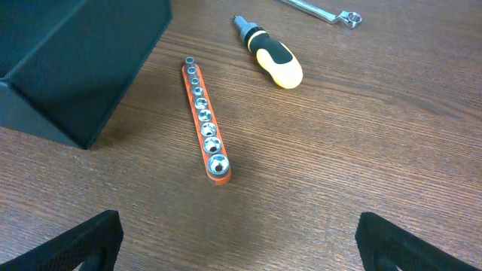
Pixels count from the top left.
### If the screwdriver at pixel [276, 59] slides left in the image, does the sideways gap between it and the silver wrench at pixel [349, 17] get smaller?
no

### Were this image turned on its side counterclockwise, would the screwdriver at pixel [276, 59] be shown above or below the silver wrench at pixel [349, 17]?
below

